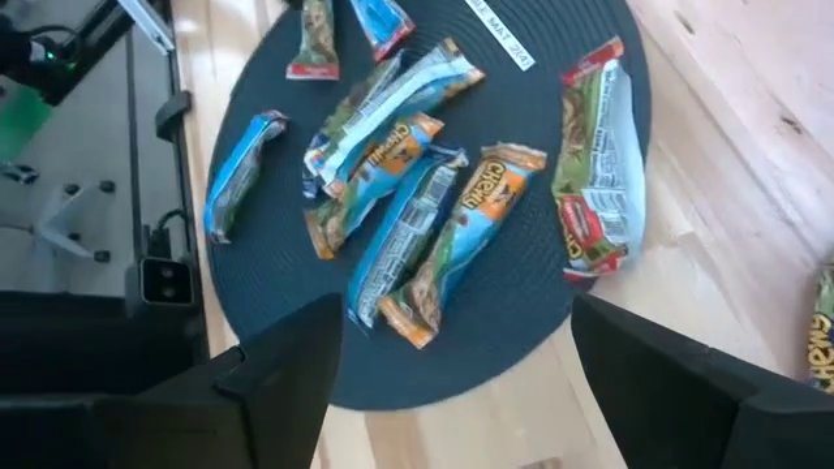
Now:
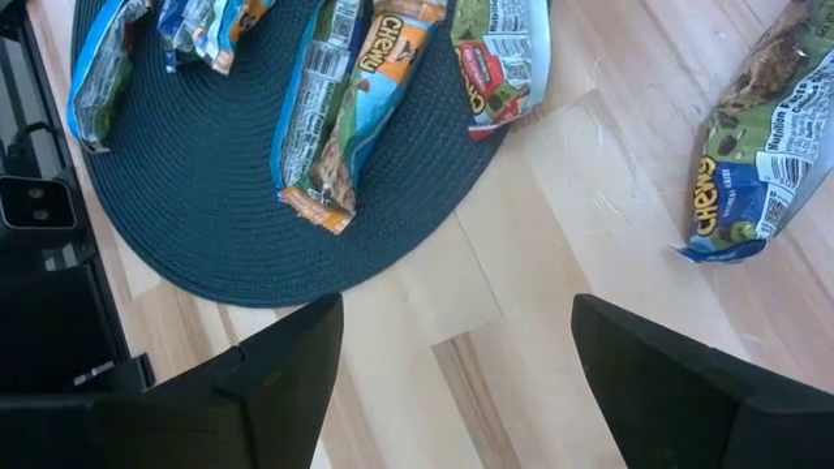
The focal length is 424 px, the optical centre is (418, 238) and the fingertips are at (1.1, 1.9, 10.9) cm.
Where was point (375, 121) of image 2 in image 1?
[468, 251]
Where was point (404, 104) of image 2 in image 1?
[499, 238]
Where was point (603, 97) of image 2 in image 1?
[701, 240]
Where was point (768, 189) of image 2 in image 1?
out of view
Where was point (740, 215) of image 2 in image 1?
out of view
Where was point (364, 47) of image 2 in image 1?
[467, 186]
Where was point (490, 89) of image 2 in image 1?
[588, 241]
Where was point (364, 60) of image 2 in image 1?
[466, 198]
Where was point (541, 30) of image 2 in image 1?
[637, 188]
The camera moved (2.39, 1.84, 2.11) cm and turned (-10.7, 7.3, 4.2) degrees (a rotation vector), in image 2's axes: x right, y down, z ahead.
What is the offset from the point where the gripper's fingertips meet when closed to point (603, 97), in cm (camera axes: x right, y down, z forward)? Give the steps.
Same point in image 1: (701, 240)
Lens distortion: small
With the camera's turn undone = (701, 240) rotated by (10.7, -7.3, -4.2) degrees = (630, 145)
Shift in y = 145 - 97 = 48 px
Pixels from centre = 145 - 238 = -93 px
Depth = (focal length × move down - pixels from centre × move ahead) / shift = (424 × 1.84 - (-93) × 2.11) / 48 = (780.16 - (-196.23)) / 48 = 976.39 / 48 = 20.3 cm
Right of the camera ≈ 9.0 cm
Down from the camera ≈ -6.9 cm
Offset = (right, down, depth) - fingertips = (9.0, -6.9, 20.3) - (1.1, 1.9, 10.9) = (7.9, -8.8, 9.4) cm
Would the fingertips close on that exact spot? no
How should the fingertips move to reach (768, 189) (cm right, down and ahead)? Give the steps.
Same point in image 1: out of view, so can't triangulate
Depth ≈ 15.2 cm
Right of the camera ≈ 12.7 cm
Down from the camera ≈ -1.8 cm
Offset = (right, down, depth) - fingertips = (12.7, -1.8, 15.2) - (1.1, 1.9, 10.9) = (11.6, -3.7, 4.3) cm
Would the fingertips close on that exact spot? no
